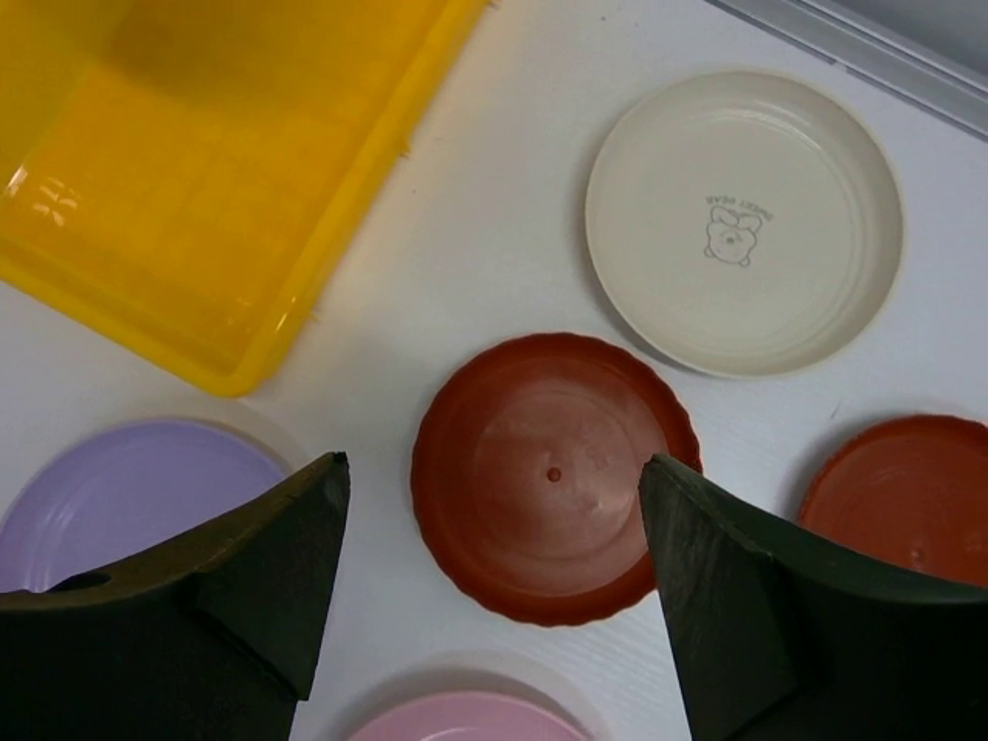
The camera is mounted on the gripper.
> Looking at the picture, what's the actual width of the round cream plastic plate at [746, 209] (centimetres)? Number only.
19.8
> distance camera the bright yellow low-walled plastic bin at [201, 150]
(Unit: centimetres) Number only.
39.9
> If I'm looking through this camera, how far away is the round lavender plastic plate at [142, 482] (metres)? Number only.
0.369
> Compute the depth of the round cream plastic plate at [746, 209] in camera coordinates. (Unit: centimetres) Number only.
39.5
